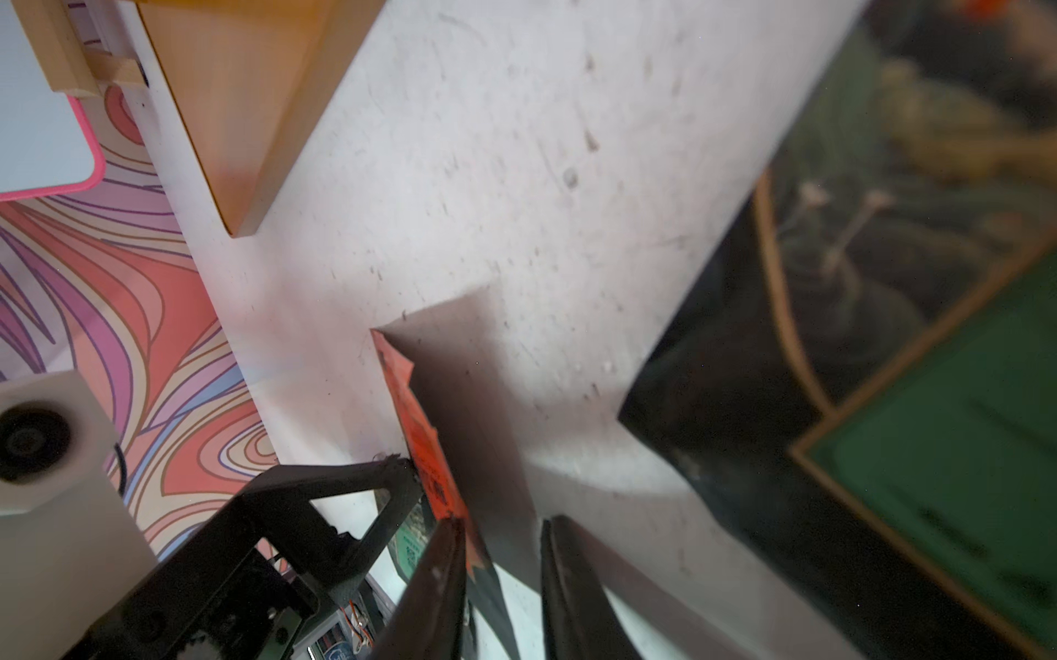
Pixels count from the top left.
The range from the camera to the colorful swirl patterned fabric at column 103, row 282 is 51.0 centimeters.
